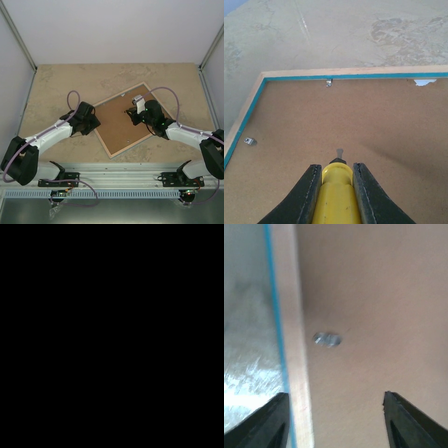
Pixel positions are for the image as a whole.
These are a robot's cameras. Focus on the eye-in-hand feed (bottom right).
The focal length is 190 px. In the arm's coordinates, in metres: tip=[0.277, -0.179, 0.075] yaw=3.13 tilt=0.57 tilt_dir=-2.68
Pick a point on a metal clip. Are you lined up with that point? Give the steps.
Metal clip: pixel (326, 339)
Spot straight below the gripper: (300, 367)
Offset right in the picture ≈ 0.024 m
Offset up in the picture ≈ 0.021 m
Picture right, in the arm's axes = (cos(yaw), sin(yaw)) = (cos(3.13), sin(3.13)) = (-1.000, 0.012)
Picture up, in the arm's axes = (-sin(yaw), cos(yaw)) = (-0.012, -1.000)
Move = offset right · picture right + offset up · picture up = 0.024 · (-1.000, 0.012) + 0.021 · (-0.012, -1.000) = (-0.024, -0.021) m
Goal = tip + move = (0.277, -0.179) + (-0.024, -0.021) = (0.253, -0.200) m
Length of the move = √((-0.024)² + (-0.021)²) = 0.032 m
Lined up (within 0.02 m)? 0.032 ≥ 0.02, so no
